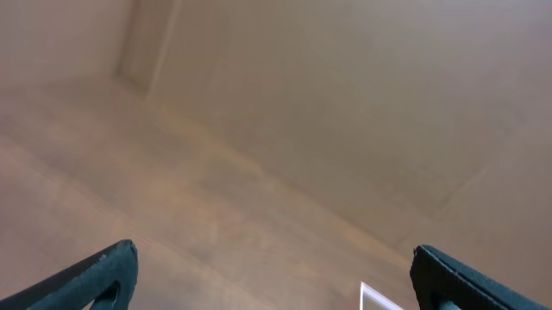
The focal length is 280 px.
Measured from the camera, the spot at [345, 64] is 63.1 centimeters away.
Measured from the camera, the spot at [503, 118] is 60.2 centimeters away.
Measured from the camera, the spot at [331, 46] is 62.4 centimeters away.
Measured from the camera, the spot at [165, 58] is 72.2 centimeters away.
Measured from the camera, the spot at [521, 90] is 57.6 centimeters away.
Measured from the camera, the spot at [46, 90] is 56.1 centimeters away.
